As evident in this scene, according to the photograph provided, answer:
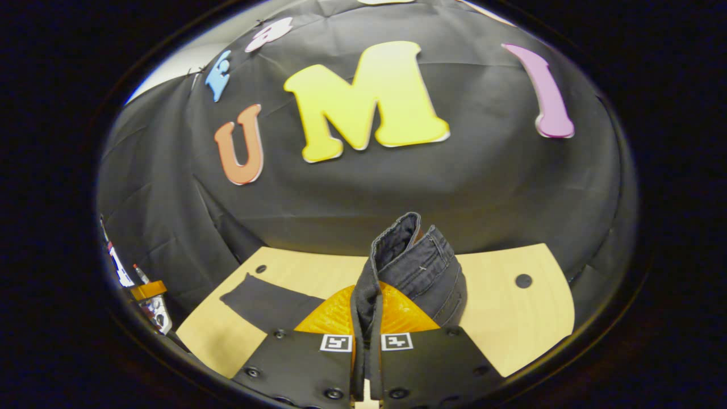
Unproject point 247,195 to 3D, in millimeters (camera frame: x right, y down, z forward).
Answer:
(-425, -57, 561)

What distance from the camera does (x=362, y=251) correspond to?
1.829ft

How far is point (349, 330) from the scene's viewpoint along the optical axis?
73 millimetres

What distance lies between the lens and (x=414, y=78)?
0.870 feet

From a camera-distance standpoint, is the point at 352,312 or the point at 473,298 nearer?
the point at 352,312

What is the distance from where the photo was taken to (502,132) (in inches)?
10.25

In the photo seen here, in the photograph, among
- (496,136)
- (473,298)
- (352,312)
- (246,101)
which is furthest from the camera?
(246,101)

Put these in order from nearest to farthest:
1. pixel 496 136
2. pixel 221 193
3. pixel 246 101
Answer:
pixel 496 136 → pixel 246 101 → pixel 221 193

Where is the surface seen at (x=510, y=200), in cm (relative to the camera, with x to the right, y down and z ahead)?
(34.7, -2.4, 33.2)

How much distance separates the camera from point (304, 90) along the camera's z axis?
33.7cm

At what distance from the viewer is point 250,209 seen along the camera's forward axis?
1.942 ft

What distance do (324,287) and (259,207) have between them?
37.8 centimetres

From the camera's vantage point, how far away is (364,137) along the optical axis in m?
0.358

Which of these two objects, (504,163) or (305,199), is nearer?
(504,163)

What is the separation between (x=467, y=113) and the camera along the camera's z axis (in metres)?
0.270

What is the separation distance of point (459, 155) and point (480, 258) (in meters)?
0.325

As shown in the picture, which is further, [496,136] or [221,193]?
[221,193]

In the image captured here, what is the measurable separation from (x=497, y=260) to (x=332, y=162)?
1.723 feet

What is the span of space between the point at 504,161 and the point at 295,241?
69.0 cm

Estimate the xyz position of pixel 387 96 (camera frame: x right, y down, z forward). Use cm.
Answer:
(4.6, -26.1, 30.1)

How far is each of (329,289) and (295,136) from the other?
0.474 m

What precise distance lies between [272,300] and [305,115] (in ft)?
1.917

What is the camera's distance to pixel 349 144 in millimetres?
374
